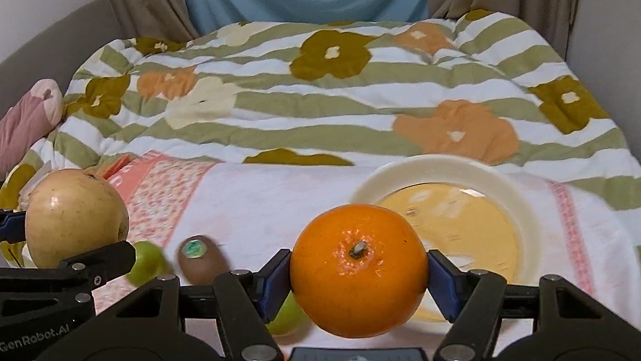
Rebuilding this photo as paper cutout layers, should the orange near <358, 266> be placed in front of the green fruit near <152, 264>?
Yes

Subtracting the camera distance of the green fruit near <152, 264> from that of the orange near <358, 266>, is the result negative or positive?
Negative

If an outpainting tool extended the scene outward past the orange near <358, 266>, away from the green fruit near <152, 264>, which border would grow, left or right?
Right

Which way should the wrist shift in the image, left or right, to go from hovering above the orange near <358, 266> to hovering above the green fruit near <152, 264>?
Left

